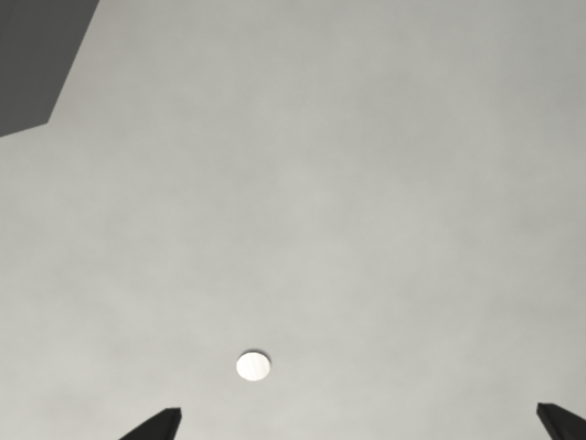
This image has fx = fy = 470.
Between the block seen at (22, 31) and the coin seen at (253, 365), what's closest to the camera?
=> block
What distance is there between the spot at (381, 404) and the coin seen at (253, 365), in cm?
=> 8.4
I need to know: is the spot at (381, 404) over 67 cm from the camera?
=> nope
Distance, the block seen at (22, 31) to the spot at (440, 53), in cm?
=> 17.6
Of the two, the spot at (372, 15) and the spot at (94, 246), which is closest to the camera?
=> spot at (372, 15)
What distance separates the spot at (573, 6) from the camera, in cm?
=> 21.5
